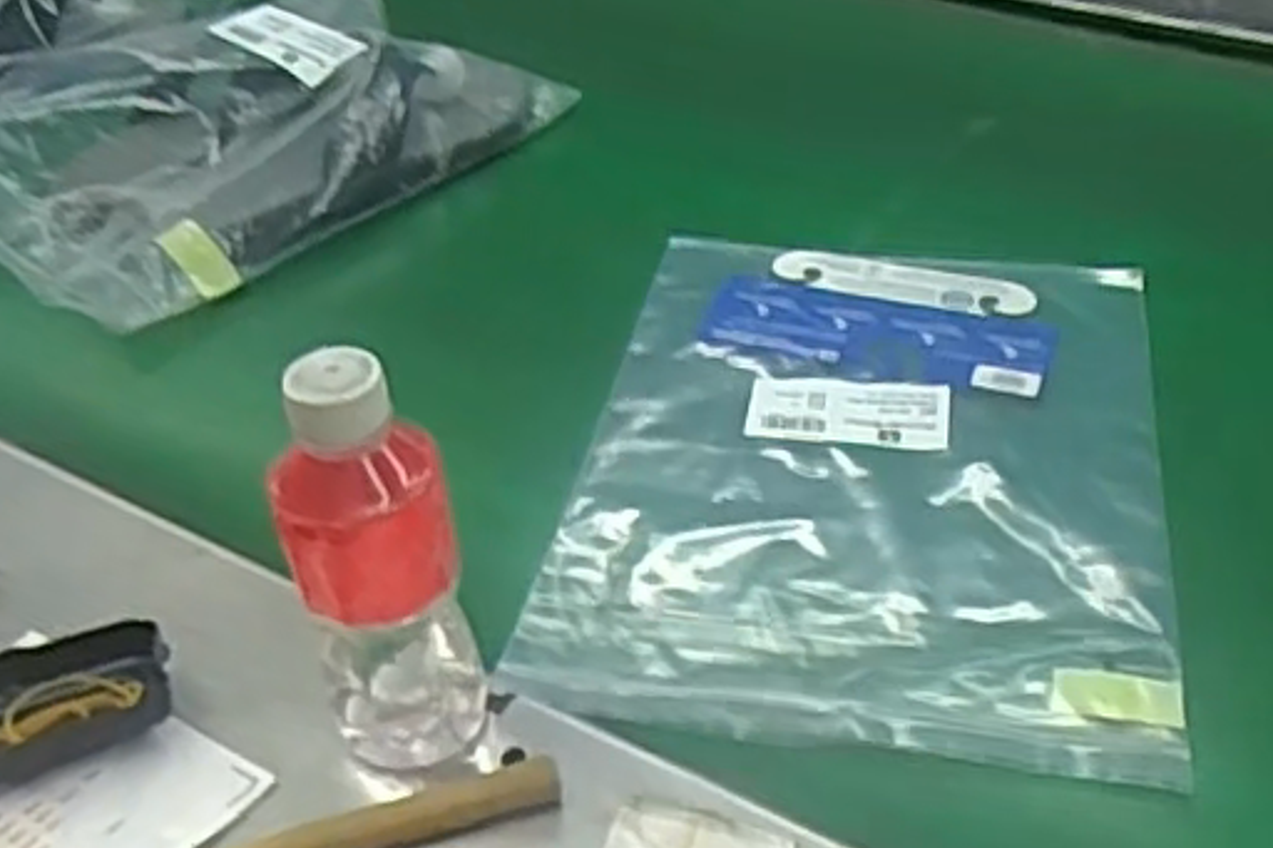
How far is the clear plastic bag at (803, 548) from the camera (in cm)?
70.5
